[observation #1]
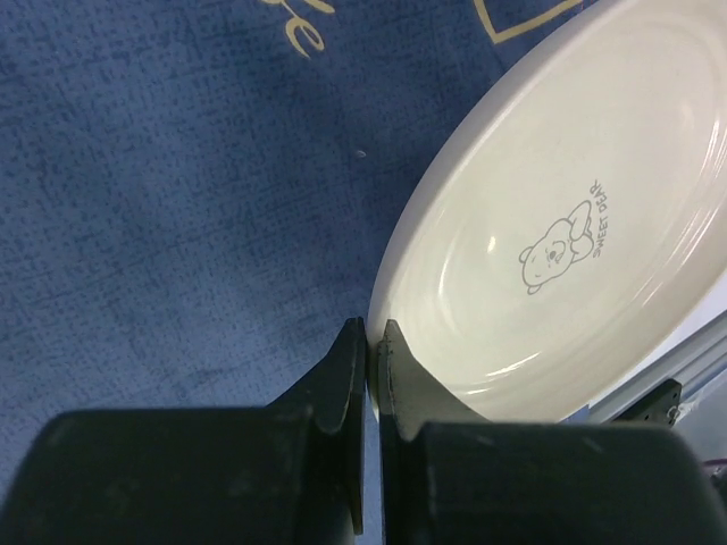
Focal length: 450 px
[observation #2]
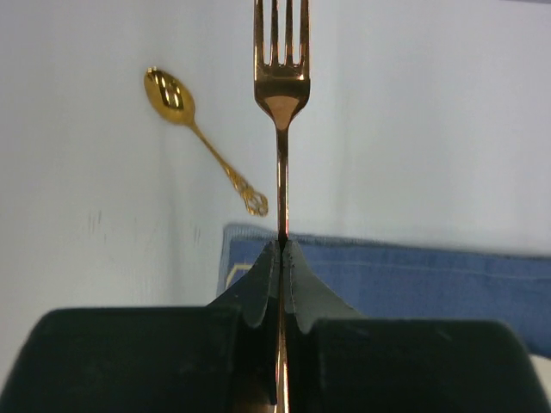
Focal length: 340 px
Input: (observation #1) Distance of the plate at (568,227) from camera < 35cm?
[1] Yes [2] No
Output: [1] Yes
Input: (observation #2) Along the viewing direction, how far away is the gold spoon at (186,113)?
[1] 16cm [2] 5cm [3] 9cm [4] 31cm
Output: [4] 31cm
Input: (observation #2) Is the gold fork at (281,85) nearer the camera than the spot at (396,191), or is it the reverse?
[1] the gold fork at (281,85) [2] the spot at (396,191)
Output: [1] the gold fork at (281,85)
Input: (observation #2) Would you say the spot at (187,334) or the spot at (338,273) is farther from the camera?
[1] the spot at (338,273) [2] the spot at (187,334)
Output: [1] the spot at (338,273)
